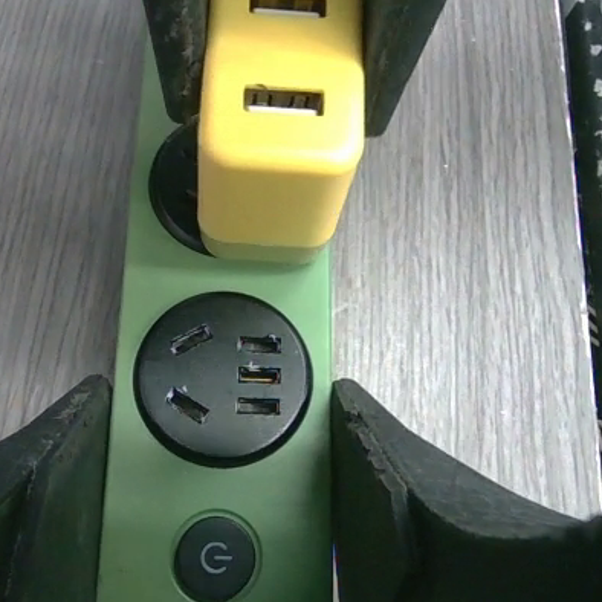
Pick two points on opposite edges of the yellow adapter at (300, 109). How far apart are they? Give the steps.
Physical size ≈ 2.5 cm
Opposite edges: (201, 103), (363, 114)
Apparent size = √((363 − 201)² + (114 − 103)²) = 162 px
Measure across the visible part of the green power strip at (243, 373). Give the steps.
Physical size ≈ 4.3 cm
Opposite edges: (117, 362), (330, 381)
Apparent size = √((330 − 117)² + (381 − 362)²) = 214 px
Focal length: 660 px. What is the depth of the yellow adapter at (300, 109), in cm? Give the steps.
Distance from the camera = focal length × physical size / apparent size = 660 × 2.5 / 162 = 10.2 cm
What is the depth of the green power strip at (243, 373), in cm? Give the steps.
Distance from the camera = focal length × physical size / apparent size = 660 × 4.3 / 214 = 13.3 cm
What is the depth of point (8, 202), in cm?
18.4
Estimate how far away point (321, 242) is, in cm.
12.3
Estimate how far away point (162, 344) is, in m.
0.131
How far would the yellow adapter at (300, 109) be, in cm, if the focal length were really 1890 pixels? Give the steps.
Distance from the camera = focal length × physical size / apparent size = 1890 × 2.5 / 162 = 29.2 cm
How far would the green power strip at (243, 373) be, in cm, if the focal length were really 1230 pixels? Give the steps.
Distance from the camera = focal length × physical size / apparent size = 1230 × 4.3 / 214 = 24.7 cm
